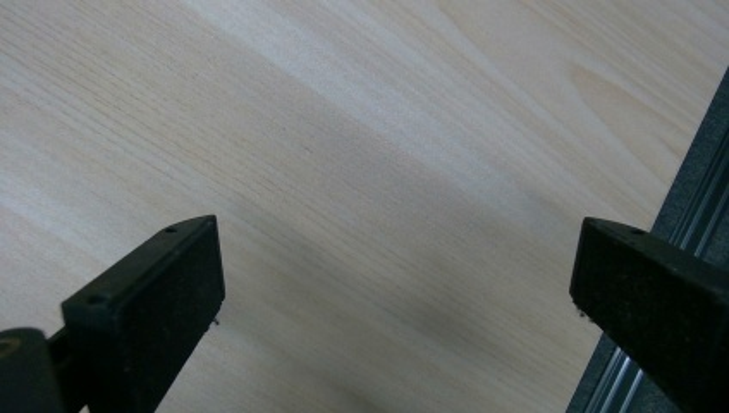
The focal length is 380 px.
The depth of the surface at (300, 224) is 12.3 cm.
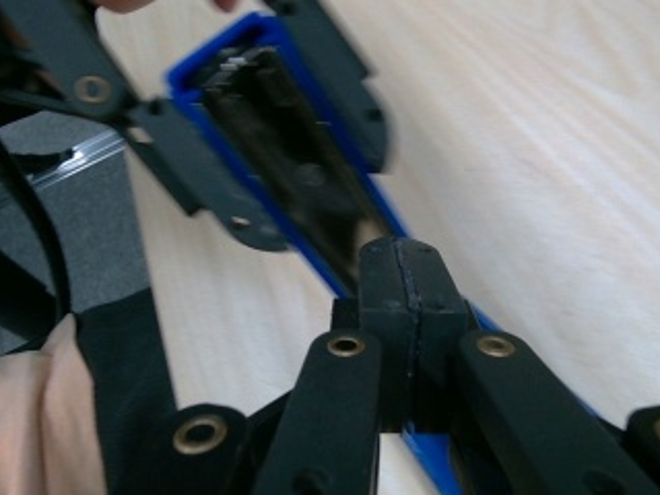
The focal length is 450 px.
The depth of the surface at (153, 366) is 21.6 cm.
